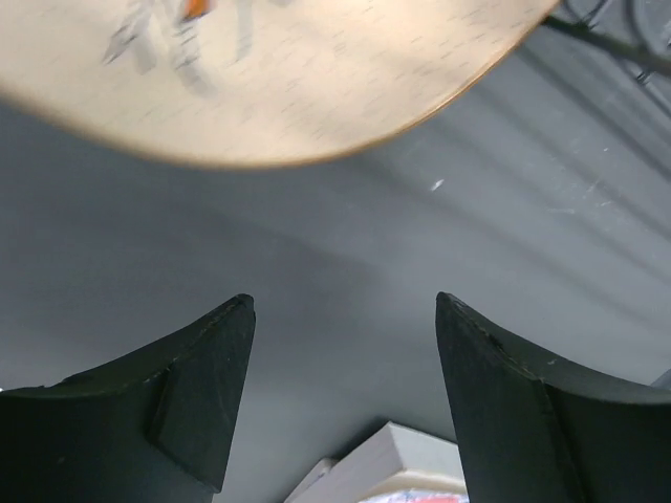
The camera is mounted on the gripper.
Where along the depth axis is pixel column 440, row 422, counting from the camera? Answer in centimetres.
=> around 24.9 cm
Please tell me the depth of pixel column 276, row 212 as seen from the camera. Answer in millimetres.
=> around 152 mm
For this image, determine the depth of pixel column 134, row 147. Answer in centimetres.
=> around 11.5 cm
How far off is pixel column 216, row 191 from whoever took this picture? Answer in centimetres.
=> around 14.4 cm
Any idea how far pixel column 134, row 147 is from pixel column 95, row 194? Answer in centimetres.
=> around 3.4 cm
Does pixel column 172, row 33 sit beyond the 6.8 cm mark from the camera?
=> yep
